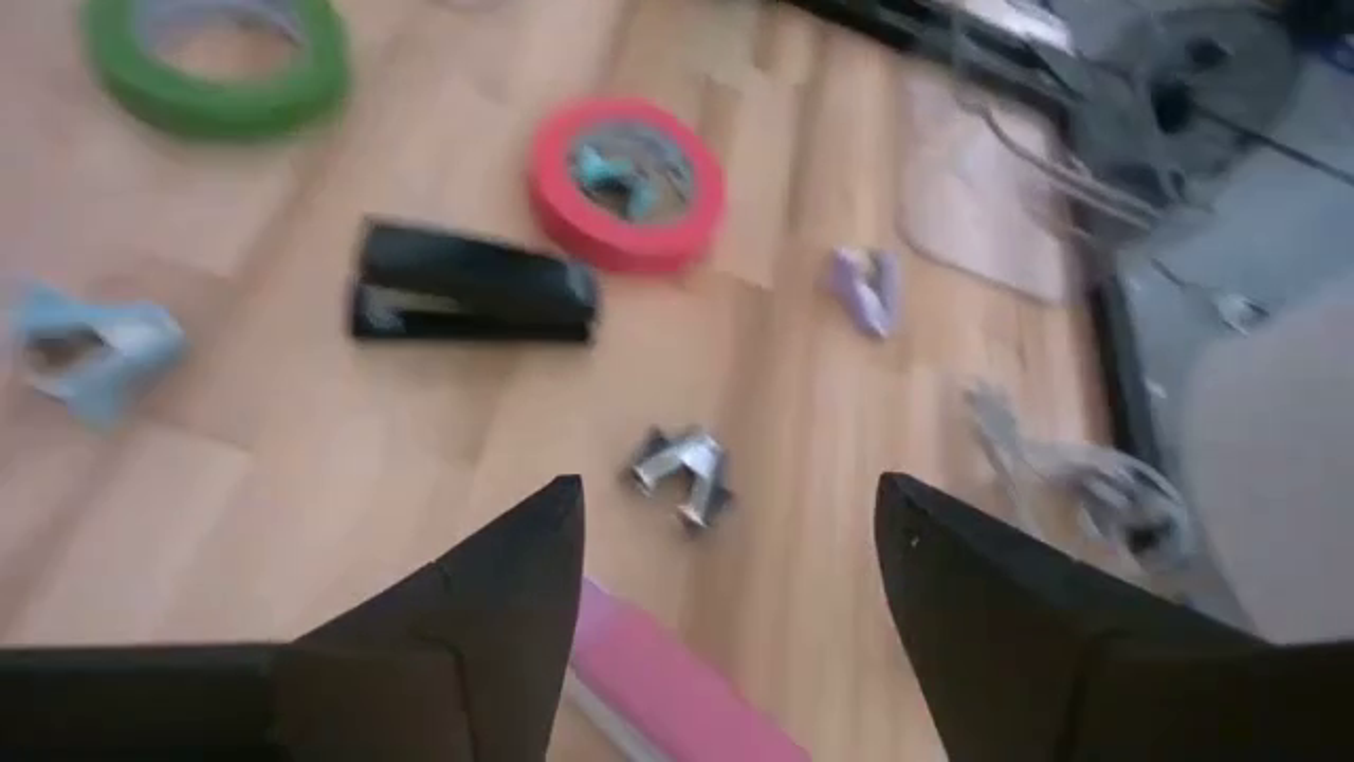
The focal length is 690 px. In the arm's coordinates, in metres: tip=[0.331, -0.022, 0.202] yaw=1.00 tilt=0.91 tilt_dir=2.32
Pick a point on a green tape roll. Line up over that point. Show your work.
Green tape roll: at (195, 106)
Going straight down, the gripper lands at: (540, 668)
Gap right in the picture ~ -0.200 m
Gap up in the picture ~ 0.249 m
Picture right, in the arm's axes = (cos(yaw), sin(yaw)) = (cos(1.00), sin(1.00)) = (0.540, 0.841)
Picture up, in the arm's axes = (-sin(yaw), cos(yaw)) = (-0.841, 0.540)
Move = gap right * picture right + gap up * picture up = -0.200 * (0.540, 0.841) + 0.249 * (-0.841, 0.540) = (-0.317, -0.034) m
New position = tip + move = (0.331, -0.022) + (-0.317, -0.034) = (0.014, -0.056) m
Distance to move = sqrt((-0.317)**2 + (-0.034)**2) = 0.319 m
Lined up to begin with (within 0.02 m)? 0.319 >= 0.02, so no
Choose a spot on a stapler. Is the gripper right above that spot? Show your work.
Stapler: at (449, 286)
Going straight down, the gripper lands at: (540, 668)
Gap right in the picture ~ -0.063 m
Gap up in the picture ~ 0.153 m
Picture right, in the arm's axes = (cos(yaw), sin(yaw)) = (cos(1.00), sin(1.00)) = (0.540, 0.841)
Picture up, in the arm's axes = (-sin(yaw), cos(yaw)) = (-0.841, 0.540)
Move = gap right * picture right + gap up * picture up = -0.063 * (0.540, 0.841) + 0.153 * (-0.841, 0.540) = (-0.163, 0.030) m
New position = tip + move = (0.331, -0.022) + (-0.163, 0.030) = (0.168, 0.008) m
Distance to move = sqrt((-0.163)**2 + 0.030**2) = 0.166 m
Lined up (within 0.02 m)? 0.166 >= 0.02, so no
